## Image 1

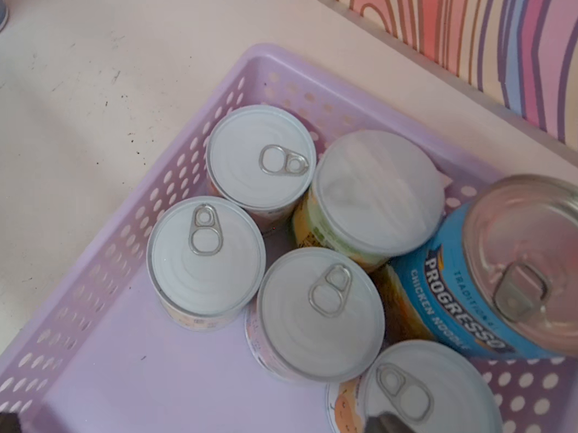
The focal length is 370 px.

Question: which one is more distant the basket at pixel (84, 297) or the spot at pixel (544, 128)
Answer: spot at pixel (544, 128)

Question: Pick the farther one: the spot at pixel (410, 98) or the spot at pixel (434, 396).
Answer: spot at pixel (410, 98)

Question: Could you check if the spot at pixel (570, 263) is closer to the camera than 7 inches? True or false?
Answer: False.

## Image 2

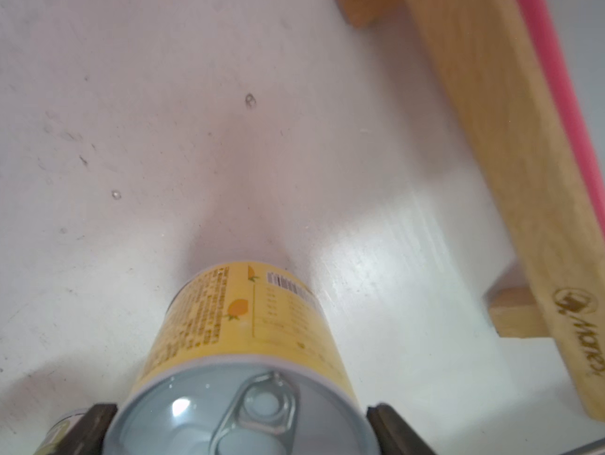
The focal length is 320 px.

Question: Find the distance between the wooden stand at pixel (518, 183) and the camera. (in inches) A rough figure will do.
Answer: 4

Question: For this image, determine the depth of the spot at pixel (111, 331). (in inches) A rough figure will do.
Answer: 6

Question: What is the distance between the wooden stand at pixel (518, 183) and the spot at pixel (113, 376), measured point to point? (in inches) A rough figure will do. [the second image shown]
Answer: 8

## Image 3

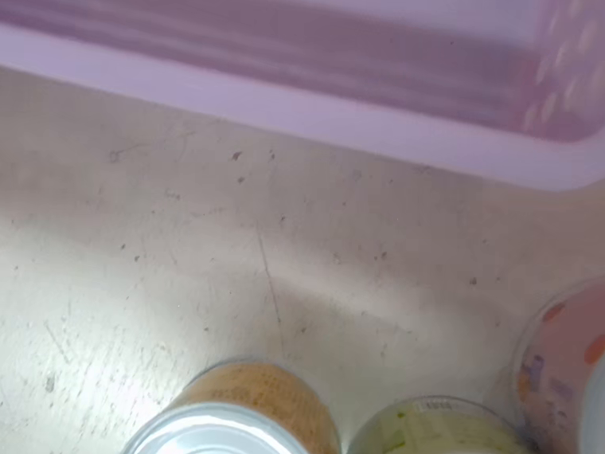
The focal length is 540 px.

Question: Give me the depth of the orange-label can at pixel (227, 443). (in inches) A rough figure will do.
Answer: 6

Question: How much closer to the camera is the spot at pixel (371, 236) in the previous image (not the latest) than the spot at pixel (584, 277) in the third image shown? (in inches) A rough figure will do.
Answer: 2

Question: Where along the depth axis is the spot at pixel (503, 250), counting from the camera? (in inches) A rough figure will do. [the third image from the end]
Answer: 9

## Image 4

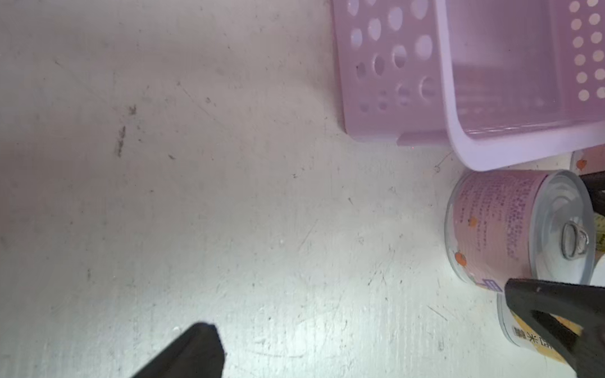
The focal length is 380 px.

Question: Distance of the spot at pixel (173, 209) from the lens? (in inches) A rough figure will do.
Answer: 6

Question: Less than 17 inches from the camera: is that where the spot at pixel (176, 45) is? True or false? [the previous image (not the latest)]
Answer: True.

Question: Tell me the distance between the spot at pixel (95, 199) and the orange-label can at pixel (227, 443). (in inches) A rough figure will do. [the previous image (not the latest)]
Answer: 5

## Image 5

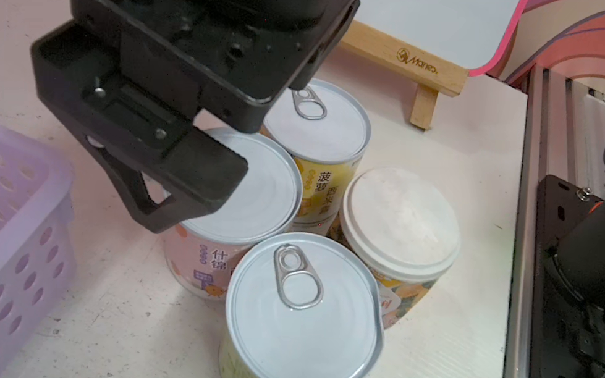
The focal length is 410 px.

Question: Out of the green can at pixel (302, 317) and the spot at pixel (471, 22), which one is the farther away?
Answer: spot at pixel (471, 22)

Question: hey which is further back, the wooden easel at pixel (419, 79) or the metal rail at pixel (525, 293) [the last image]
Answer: wooden easel

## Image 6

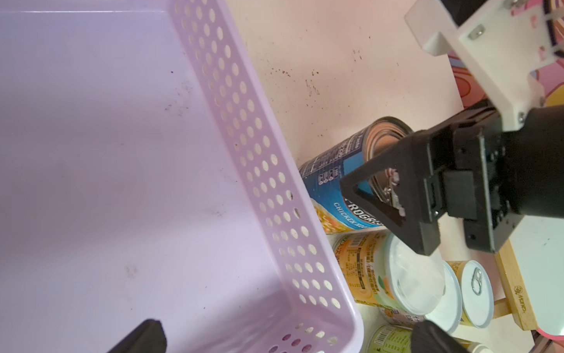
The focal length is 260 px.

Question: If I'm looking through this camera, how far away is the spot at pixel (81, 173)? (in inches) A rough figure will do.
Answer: 8

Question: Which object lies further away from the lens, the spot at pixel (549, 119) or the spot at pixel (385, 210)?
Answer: spot at pixel (385, 210)

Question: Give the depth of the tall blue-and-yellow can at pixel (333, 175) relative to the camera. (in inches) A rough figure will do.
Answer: 9

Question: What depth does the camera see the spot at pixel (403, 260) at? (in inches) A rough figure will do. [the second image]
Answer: 7

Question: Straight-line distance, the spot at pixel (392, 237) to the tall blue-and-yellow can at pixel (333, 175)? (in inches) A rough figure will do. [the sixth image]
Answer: 3

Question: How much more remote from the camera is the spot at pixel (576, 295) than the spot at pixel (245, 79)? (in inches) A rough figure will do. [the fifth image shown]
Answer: 6

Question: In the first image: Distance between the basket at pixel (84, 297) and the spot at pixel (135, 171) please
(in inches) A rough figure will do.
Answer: 5

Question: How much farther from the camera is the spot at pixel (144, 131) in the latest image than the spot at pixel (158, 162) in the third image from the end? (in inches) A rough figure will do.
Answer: 3

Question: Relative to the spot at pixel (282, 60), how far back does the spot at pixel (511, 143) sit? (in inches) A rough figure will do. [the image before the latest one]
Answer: 11

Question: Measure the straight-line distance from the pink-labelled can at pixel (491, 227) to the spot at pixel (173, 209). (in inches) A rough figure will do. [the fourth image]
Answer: 6

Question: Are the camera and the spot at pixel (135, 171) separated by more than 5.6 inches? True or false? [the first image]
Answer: True.

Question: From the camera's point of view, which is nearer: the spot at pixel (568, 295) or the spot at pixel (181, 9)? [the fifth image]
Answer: spot at pixel (181, 9)

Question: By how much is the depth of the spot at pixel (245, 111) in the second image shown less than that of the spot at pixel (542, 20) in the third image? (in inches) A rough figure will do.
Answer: 3

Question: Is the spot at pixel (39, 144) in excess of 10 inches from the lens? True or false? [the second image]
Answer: False.

